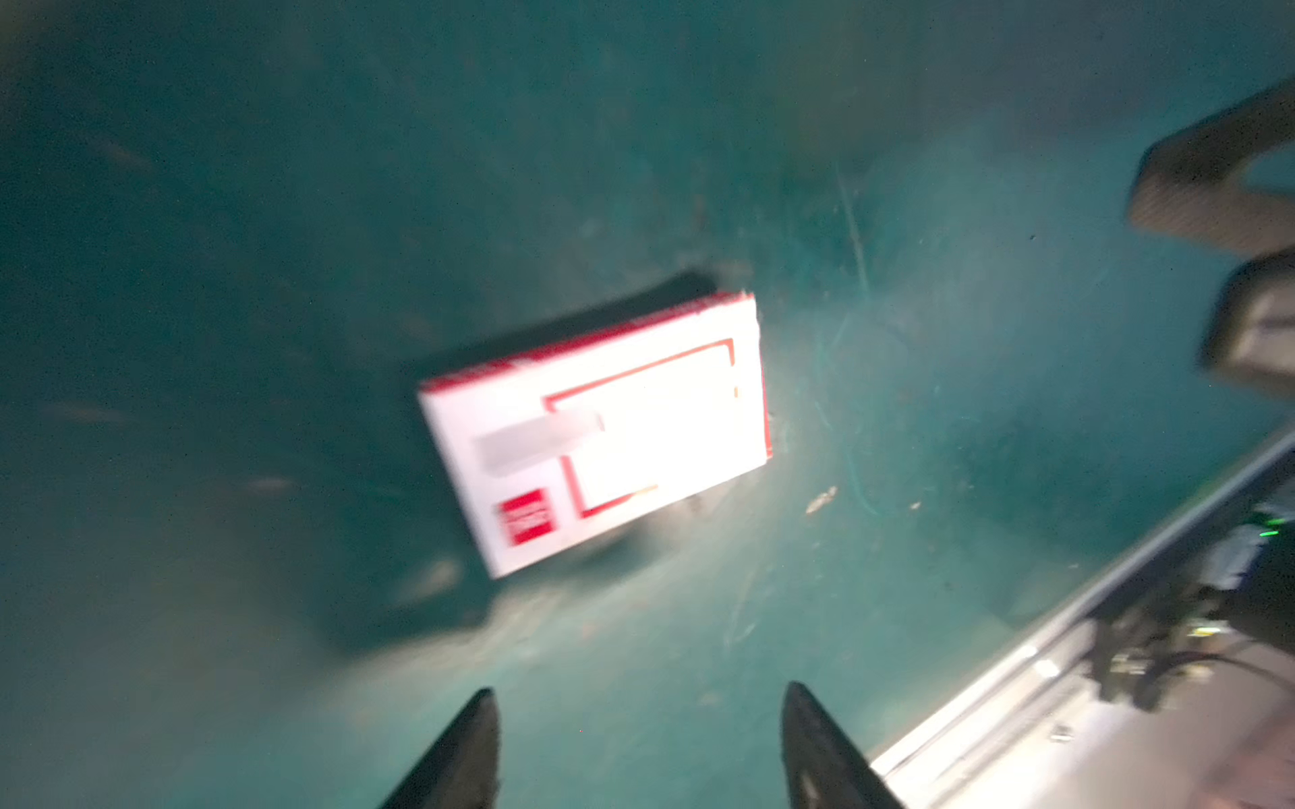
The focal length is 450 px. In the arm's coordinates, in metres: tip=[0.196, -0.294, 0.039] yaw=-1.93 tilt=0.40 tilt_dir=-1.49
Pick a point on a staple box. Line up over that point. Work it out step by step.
Staple box: at (595, 433)
Where the gripper would land: (593, 601)
Error right in the image ≈ -0.002 m
Error up in the image ≈ 0.048 m
Image right, in the arm's axes = (cos(yaw), sin(yaw)) = (cos(-1.93), sin(-1.93)) = (-0.352, -0.936)
Image up, in the arm's axes = (-sin(yaw), cos(yaw)) = (0.936, -0.352)
Move = error right × image right + error up × image up = -0.002 × (-0.352, -0.936) + 0.048 × (0.936, -0.352) = (0.046, -0.015) m
New position = tip + move = (0.196, -0.294) + (0.046, -0.015) = (0.242, -0.309) m
Length of the move = √(0.046² + (-0.015)²) = 0.048 m
Lined up before moving (within 0.02 m)? 0.048 ≥ 0.02, so no
